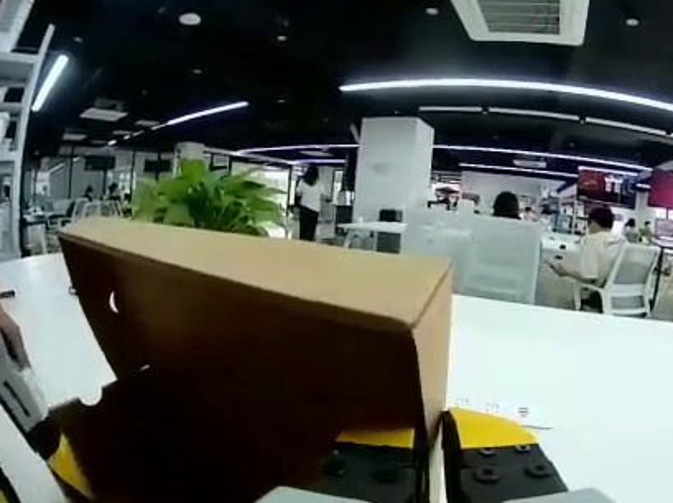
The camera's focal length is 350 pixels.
| the point at (637,268) or the point at (665,152) farther away | The point at (665,152). |
| Euclidean distance the point at (535,324) to the point at (568,272) | 204 centimetres. |
| 3D distance between the point at (665,152) and the point at (672,191) | 280 centimetres. |
| d(the point at (637,268), the point at (614,48)) | 199 centimetres. |
| the point at (568,272) z-depth | 226 centimetres. |
| camera proximity the point at (535,324) vs the point at (614,48) | The point at (535,324). |
